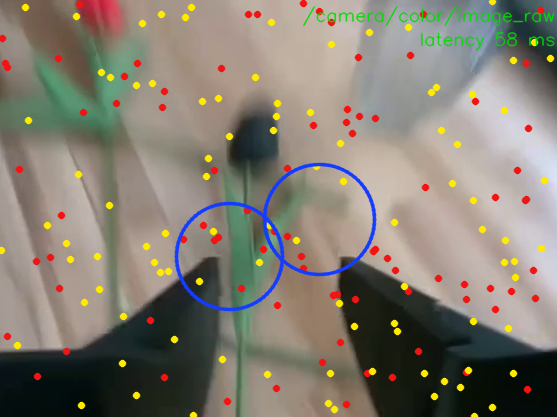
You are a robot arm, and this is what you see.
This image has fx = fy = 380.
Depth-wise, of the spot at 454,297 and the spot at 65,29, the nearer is the spot at 454,297.
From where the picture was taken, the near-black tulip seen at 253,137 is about two hundred fifty-nine millimetres away.
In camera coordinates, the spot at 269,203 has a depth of two hundred sixty-three millimetres.
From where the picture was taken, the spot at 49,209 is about two hundred forty-nine millimetres away.
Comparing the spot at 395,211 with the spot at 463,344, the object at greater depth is the spot at 395,211.
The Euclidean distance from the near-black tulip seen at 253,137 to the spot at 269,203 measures forty-seven millimetres.
